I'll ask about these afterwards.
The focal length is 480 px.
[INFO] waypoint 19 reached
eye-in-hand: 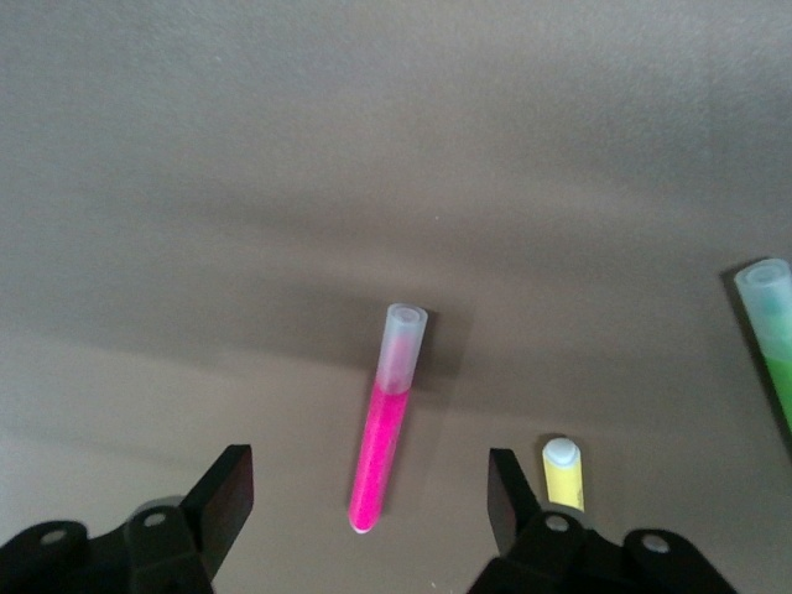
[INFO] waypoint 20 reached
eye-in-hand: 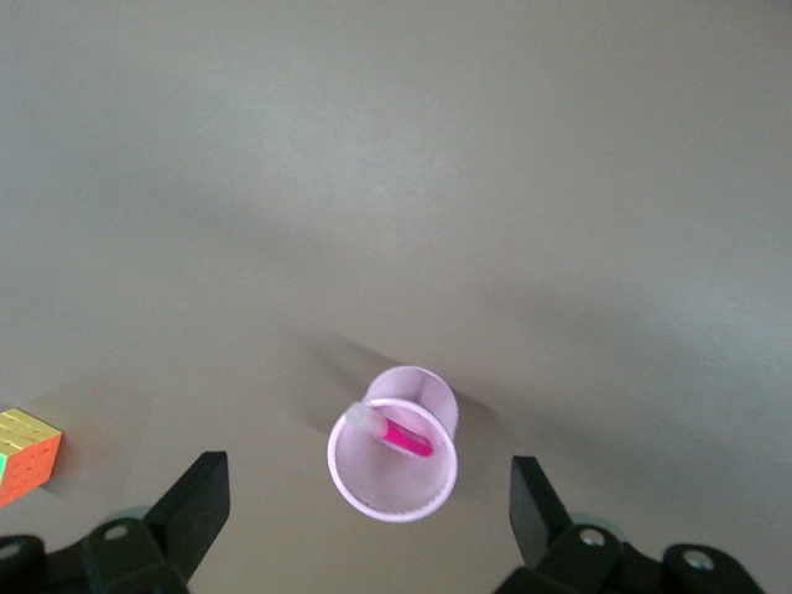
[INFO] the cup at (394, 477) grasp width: 89 millimetres
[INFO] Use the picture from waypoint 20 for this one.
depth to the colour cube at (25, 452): 450 millimetres
